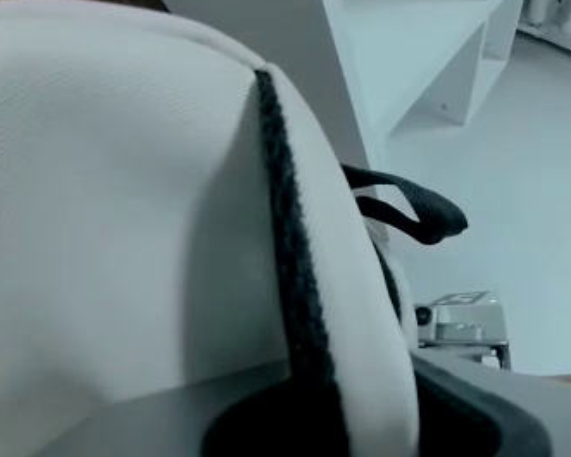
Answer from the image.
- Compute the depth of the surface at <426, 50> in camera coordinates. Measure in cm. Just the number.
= 22.8
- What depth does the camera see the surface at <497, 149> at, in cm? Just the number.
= 68.2
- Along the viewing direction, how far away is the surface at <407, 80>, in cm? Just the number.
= 22.2
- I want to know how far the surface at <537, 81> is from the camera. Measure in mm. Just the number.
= 691
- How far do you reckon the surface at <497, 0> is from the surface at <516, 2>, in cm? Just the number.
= 25.9
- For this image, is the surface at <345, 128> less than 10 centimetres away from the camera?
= No
